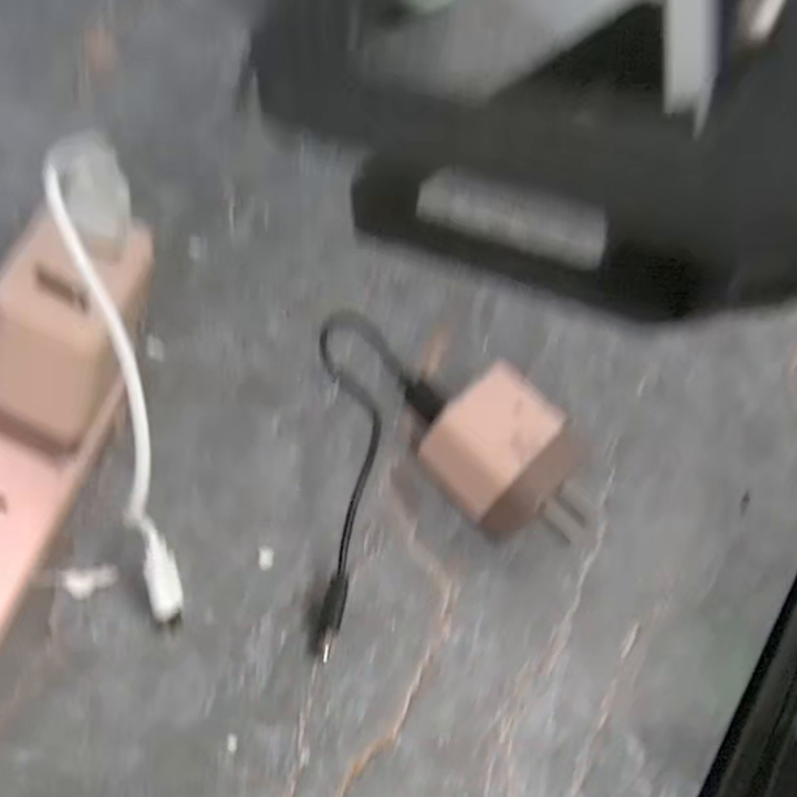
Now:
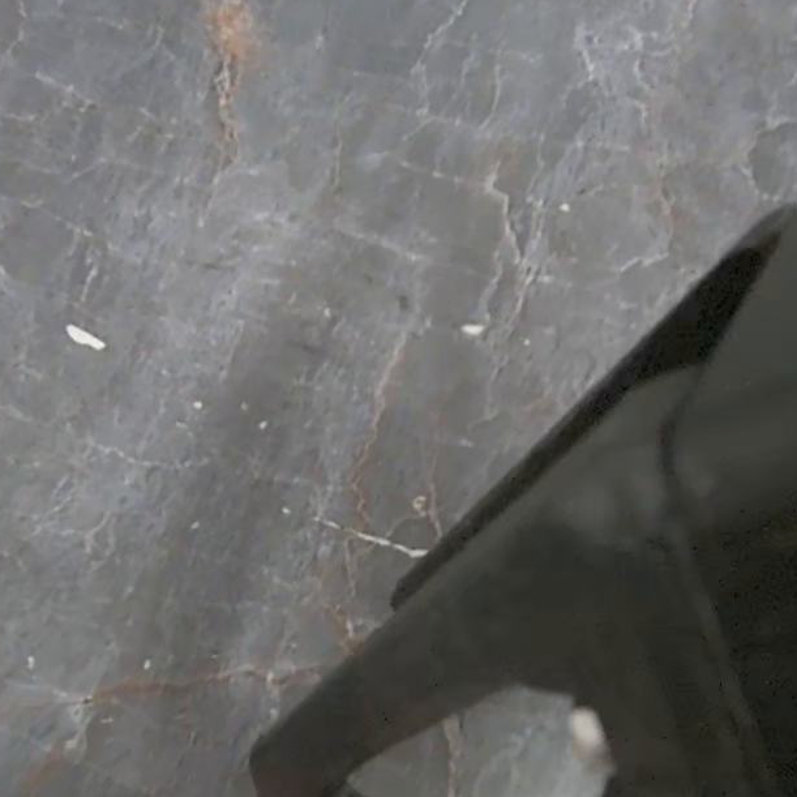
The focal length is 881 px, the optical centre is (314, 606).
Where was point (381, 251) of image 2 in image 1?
[153, 191]
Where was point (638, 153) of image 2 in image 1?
[315, 209]
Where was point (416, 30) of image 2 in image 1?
[208, 100]
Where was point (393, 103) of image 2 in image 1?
[183, 127]
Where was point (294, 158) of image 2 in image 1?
[115, 127]
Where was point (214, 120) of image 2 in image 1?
[72, 88]
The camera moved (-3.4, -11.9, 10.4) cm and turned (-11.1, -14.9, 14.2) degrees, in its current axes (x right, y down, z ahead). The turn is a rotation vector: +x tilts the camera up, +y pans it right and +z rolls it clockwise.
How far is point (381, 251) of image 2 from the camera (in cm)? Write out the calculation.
Match in image 1: (153, 191)
Lens distortion: small, but non-square pixels can throw off triangulation
Estimated depth ≈ 19.4 cm
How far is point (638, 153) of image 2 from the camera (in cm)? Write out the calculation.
Match in image 1: (315, 209)
Lens distortion: small, but non-square pixels can throw off triangulation
Estimated depth ≈ 20.4 cm
